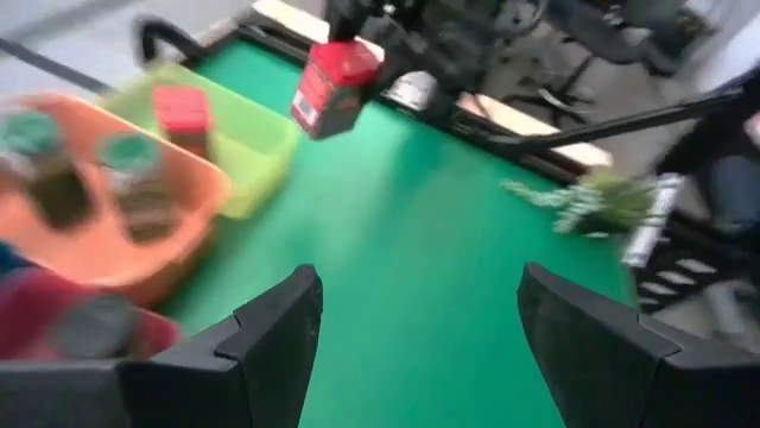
> One statement says the orange tray seen at (88, 253) is right of the image centre; another says it is left. Which should be rejected, the first or the second?
the first
> Placing a thin print of this photo face up on a lightbox and looking down, which side would the spice jar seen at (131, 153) appear on: right or left?
left
